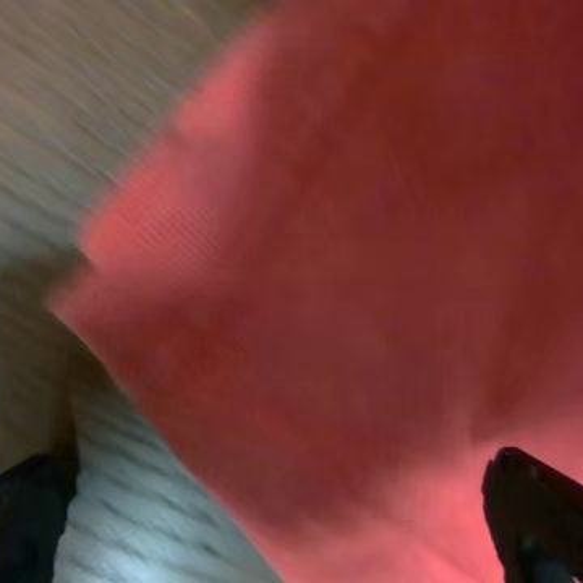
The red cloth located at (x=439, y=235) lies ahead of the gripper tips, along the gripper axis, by 1 in.
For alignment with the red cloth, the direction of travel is right.
